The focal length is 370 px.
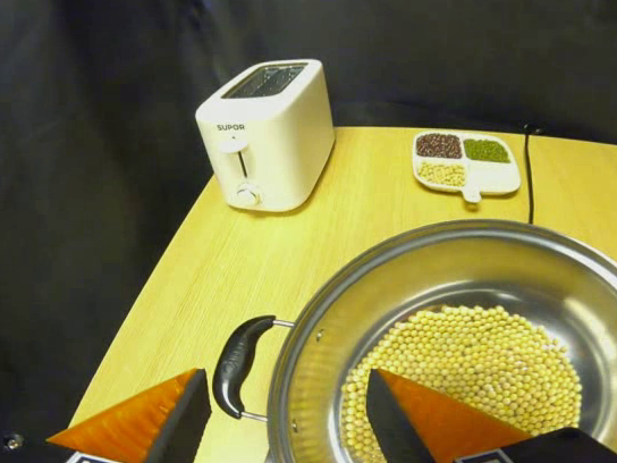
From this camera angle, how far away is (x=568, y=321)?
0.230 meters

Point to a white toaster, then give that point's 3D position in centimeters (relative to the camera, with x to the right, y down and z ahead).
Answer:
(267, 134), at (-4.3, -11.7, 37.1)

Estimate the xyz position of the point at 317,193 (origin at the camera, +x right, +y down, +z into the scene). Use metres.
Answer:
(0.012, -0.059, 0.496)

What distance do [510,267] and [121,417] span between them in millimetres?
269

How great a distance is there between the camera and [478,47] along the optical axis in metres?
0.460

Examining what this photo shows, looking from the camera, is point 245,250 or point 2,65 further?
point 245,250

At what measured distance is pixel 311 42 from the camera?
543 millimetres

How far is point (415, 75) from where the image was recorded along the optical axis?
21.56 inches

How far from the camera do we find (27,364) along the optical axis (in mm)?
284

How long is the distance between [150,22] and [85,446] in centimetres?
58.5

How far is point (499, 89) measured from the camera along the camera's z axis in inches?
19.95

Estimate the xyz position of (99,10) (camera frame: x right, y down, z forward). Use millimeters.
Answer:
(-262, -322, 325)

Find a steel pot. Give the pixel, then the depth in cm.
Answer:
(465, 267), 25.7 cm

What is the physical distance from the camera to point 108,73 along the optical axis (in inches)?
14.68

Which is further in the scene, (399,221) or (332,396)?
(399,221)

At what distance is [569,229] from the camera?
0.382 meters

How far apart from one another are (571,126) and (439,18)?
316 millimetres

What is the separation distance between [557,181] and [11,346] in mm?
743

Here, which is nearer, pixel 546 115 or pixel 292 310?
pixel 292 310
